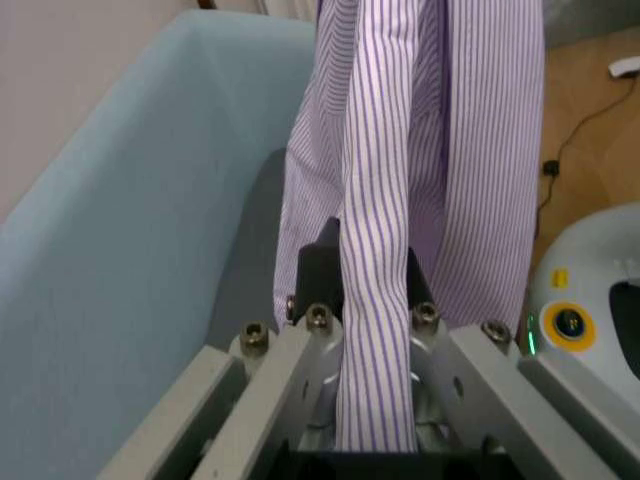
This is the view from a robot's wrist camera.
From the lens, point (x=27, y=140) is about 53.5 cm away.
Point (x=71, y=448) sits 51.3 cm from the camera.
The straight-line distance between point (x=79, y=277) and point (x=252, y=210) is 48.0 cm.
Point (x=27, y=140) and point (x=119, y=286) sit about 23.1 cm from each other.
